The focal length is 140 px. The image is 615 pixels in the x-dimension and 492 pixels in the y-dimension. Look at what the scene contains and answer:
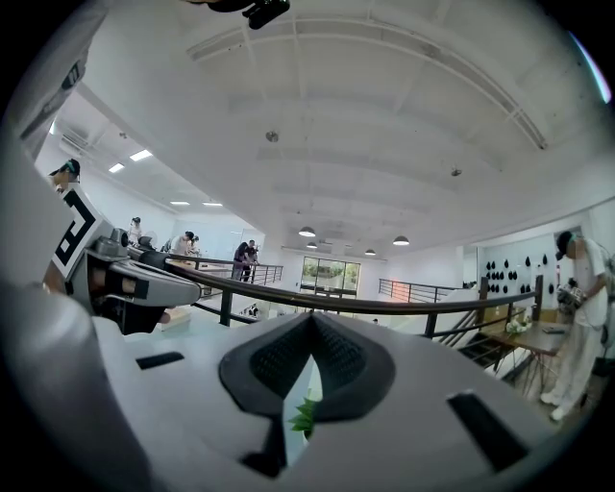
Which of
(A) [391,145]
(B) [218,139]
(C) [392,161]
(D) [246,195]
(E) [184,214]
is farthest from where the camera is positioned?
(E) [184,214]

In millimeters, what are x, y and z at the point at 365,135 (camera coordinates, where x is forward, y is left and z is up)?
(2302, -984, 2032)

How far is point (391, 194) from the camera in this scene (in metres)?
3.836

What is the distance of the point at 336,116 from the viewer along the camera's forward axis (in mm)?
2015

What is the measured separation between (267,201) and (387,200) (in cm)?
388.8

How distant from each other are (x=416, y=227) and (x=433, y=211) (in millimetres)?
966

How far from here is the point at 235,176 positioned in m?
2.819

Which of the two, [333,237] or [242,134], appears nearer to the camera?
[242,134]

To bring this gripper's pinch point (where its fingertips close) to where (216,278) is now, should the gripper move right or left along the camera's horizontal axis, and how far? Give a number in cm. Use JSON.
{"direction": "left", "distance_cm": 63.0}

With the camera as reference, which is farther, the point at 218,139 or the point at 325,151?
the point at 325,151

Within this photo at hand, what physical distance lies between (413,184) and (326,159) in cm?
236.0

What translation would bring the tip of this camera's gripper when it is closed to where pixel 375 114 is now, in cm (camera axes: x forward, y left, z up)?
(171.1, -102.1, 216.7)

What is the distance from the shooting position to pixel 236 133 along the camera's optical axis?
7.409ft

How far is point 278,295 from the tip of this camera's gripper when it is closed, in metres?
0.768

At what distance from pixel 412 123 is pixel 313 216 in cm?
453.8

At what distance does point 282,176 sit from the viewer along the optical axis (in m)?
3.884

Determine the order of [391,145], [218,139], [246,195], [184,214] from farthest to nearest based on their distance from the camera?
[184,214], [246,195], [391,145], [218,139]

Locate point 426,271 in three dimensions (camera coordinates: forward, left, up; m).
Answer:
(4.201, -3.859, -0.991)

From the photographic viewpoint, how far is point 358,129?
2186 mm

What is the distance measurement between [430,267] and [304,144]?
5.150 meters

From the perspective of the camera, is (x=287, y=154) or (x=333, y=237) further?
(x=333, y=237)

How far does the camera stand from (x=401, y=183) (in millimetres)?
3300

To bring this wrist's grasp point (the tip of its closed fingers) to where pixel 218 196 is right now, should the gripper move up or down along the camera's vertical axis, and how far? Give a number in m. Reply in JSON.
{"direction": "up", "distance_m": 0.984}

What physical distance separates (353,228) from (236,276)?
16.031 ft

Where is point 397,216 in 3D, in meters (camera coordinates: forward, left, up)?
(4.810, -3.039, 0.947)

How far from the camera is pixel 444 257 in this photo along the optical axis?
3.415 meters

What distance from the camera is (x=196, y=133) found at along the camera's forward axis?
58.32 inches
